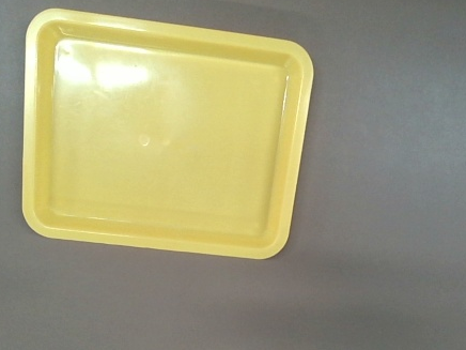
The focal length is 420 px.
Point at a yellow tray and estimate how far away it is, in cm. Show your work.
Pixel: (161, 138)
Edges: (24, 119), (301, 156)
Size in the image = sqrt((301 - 24)**2 + (156 - 119)**2) = 279 px
Physical size ~ 33.7 cm
Distance = focal length * physical size / size in the image = 420 * 33.7 / 279 = 50.7 cm
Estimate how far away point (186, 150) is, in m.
0.527
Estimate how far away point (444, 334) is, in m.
0.592
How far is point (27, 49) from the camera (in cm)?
46.8
